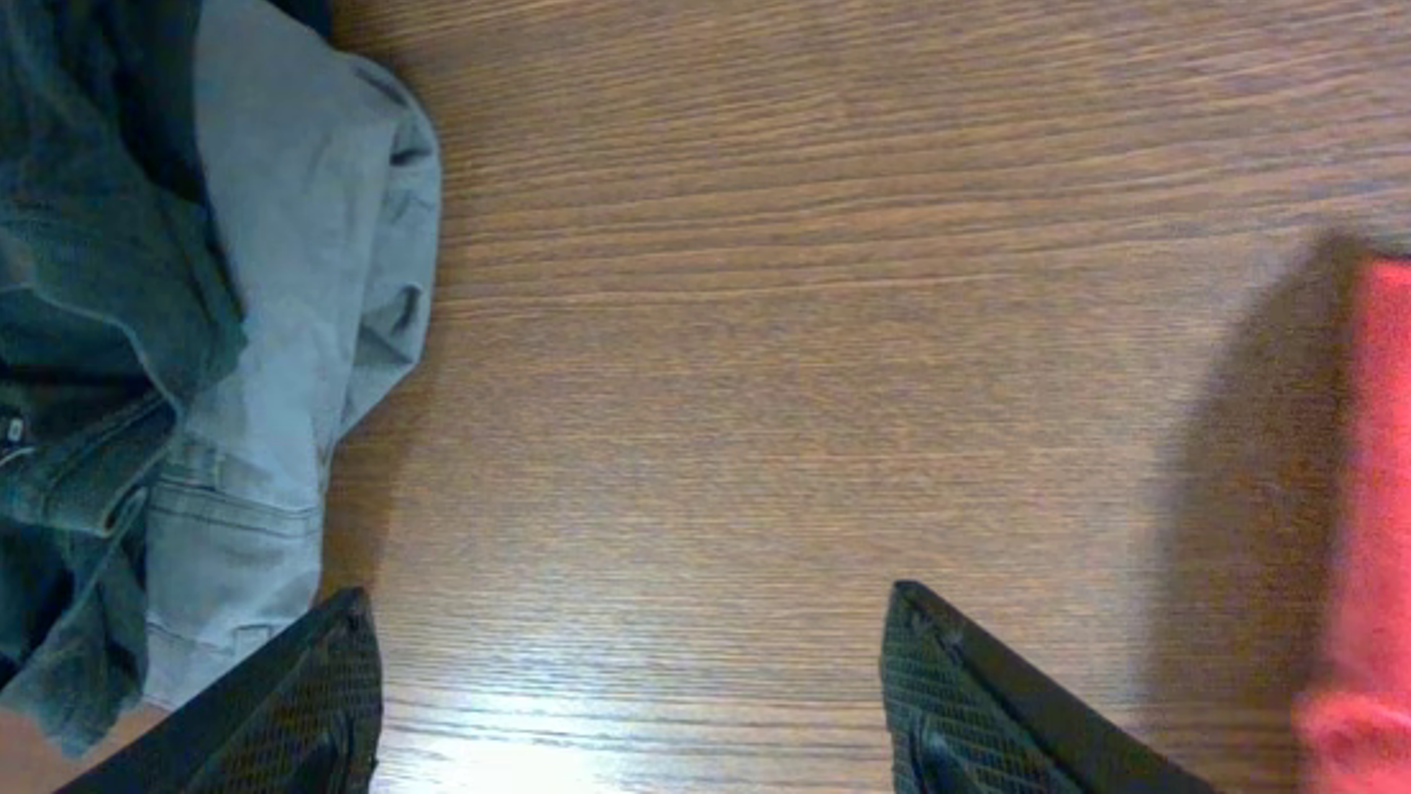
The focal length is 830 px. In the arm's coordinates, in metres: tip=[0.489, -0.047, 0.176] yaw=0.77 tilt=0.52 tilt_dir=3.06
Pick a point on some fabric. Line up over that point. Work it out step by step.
Fabric: at (34, 336)
Where the gripper would land: (834, 404)
Gap right in the image ≈ -0.219 m
Gap up in the image ≈ 0.020 m
Image right, in the arm's axes = (cos(yaw), sin(yaw)) = (cos(0.77), sin(0.77)) = (0.718, 0.696)
Image up, in the arm's axes = (-sin(yaw), cos(yaw)) = (-0.696, 0.718)
Move = gap right × image right + gap up × image up = -0.219 × (0.718, 0.696) + 0.020 × (-0.696, 0.718) = (-0.171, -0.138) m
Goal = tip + move = (0.489, -0.047) + (-0.171, -0.138) = (0.318, -0.185) m
Length of the move = √((-0.171)² + (-0.138)²) = 0.220 m
Already lined up (within 0.02 m)? 0.220 ≥ 0.02, so no
